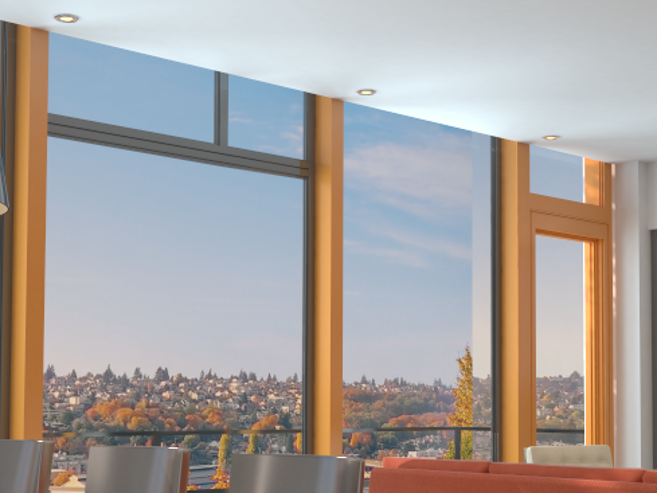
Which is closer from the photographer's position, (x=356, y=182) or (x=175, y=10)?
(x=175, y=10)

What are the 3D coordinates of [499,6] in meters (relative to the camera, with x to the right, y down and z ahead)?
(0.88, -1.23, 6.26)

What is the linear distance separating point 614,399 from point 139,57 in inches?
203

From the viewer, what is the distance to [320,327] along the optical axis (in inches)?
315

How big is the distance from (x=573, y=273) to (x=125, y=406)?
4.40 m

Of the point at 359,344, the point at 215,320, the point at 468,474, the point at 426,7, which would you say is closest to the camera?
the point at 468,474

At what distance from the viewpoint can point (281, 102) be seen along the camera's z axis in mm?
8071

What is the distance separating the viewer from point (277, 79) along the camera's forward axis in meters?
7.68

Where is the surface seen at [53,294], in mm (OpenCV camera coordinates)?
(-1566, 277, 6781)

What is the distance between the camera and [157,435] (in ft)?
23.5

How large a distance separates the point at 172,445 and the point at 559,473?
3130mm

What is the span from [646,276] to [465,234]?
1.87 meters

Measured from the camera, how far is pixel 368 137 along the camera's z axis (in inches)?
338

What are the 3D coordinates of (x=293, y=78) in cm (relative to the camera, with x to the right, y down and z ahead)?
(-22, -106, 765)

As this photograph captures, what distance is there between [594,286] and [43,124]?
5216 millimetres

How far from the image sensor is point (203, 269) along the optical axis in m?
7.50

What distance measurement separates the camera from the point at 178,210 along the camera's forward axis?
742 cm

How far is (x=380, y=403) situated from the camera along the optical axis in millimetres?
8426

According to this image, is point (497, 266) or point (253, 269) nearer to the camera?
point (253, 269)

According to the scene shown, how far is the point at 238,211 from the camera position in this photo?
304 inches

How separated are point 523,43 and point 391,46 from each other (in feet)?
2.46

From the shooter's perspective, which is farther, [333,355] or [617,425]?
[617,425]

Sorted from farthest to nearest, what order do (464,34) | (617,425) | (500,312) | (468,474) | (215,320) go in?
1. (617,425)
2. (500,312)
3. (215,320)
4. (464,34)
5. (468,474)
